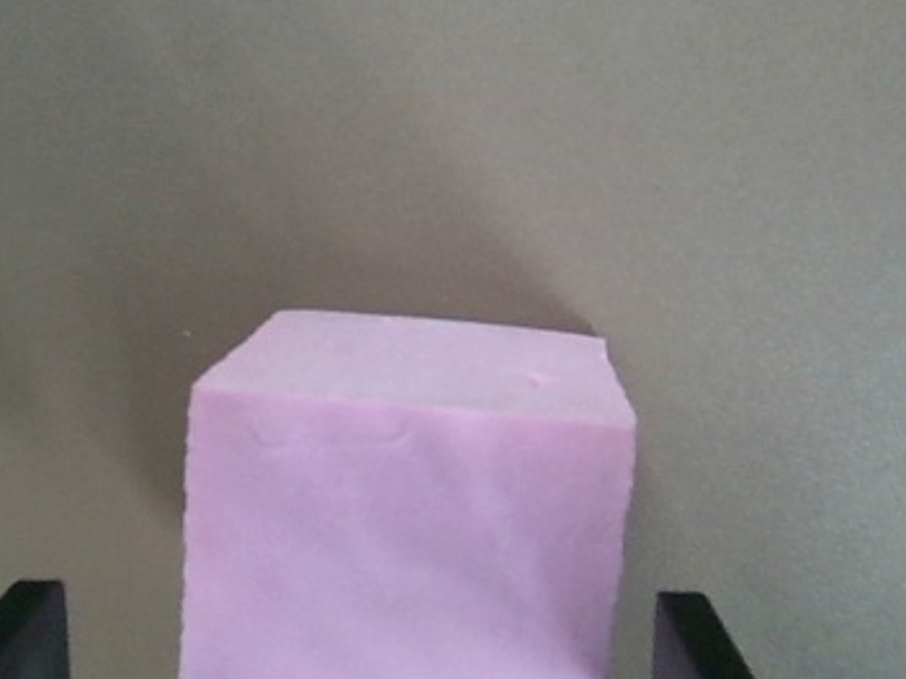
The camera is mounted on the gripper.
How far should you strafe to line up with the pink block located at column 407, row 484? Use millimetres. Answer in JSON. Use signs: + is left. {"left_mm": -8}
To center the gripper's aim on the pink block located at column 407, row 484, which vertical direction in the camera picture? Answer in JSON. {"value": "up"}
